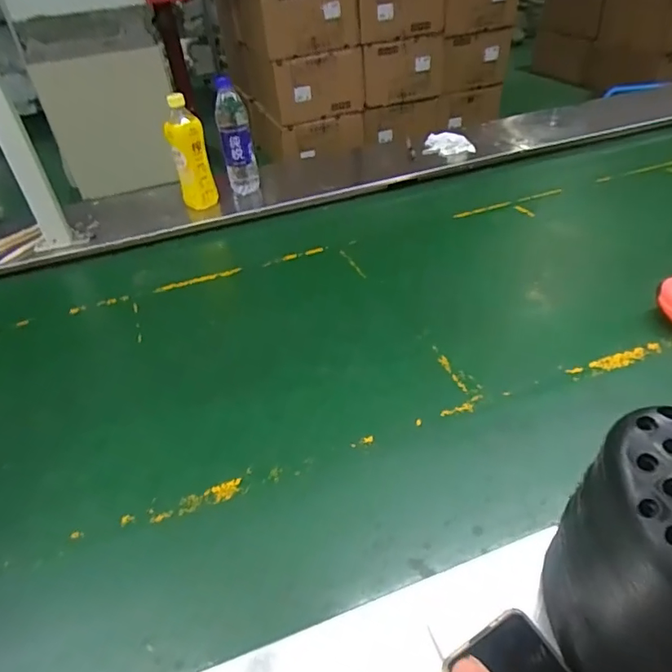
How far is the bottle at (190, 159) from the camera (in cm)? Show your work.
Edge pixels: (172, 92), (207, 210)
Physical size ≈ 24.8 cm
Apparent size = sqrt((207 - 172)^2 + (210 - 92)^2) = 123 px
Focal length ≈ 500 px
Depth = focal length * physical size / apparent size = 500 * 24.8 / 123 = 100.8 cm
